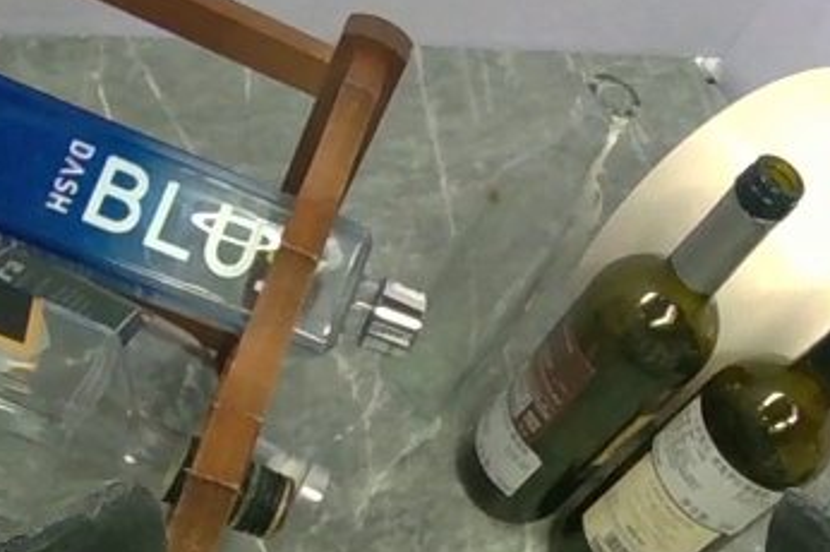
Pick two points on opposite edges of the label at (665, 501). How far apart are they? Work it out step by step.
Physical size ≈ 5.7 cm
Opposite edges: (635, 466), (706, 548)
Size in pixels = sqrt((706 - 635)^2 + (548 - 466)^2) = 108 px
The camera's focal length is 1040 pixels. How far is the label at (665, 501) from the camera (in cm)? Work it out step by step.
Depth = focal length * physical size / size in pixels = 1040 * 5.7 / 108 = 54.9 cm
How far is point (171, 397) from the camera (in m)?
0.42
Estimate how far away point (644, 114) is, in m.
0.97
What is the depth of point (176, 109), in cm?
72.3
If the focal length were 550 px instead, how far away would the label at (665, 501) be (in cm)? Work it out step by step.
Depth = focal length * physical size / size in pixels = 550 * 5.7 / 108 = 29.0 cm
